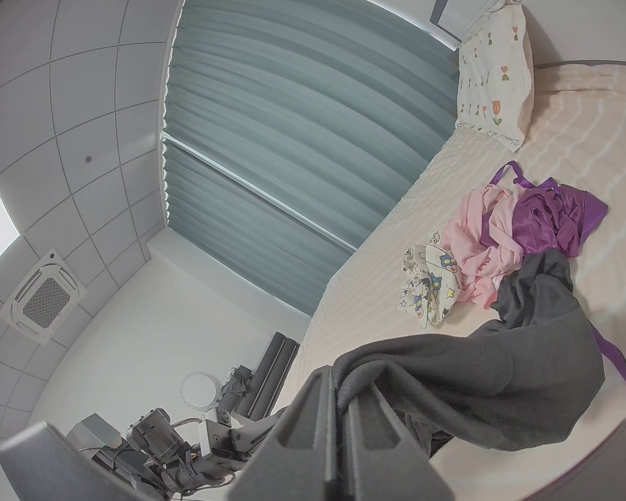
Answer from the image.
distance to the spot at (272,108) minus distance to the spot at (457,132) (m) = 0.66
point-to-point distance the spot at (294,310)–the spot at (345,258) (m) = 1.40
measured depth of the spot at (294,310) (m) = 3.16
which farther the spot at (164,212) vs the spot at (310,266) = spot at (164,212)
